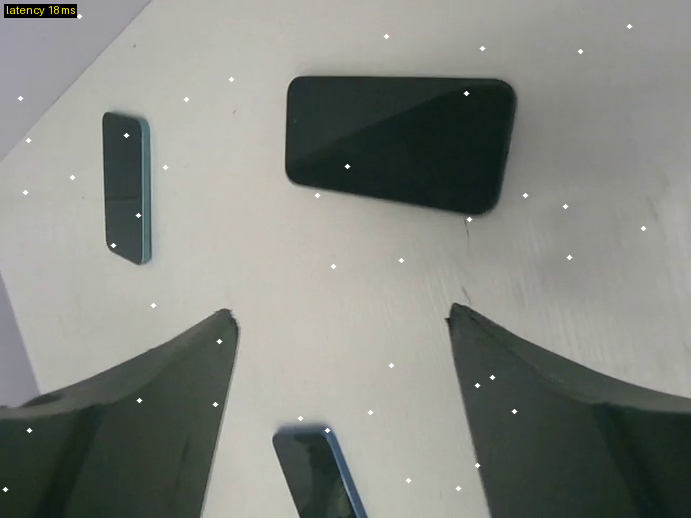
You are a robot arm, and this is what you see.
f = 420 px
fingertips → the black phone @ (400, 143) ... 138 millimeters
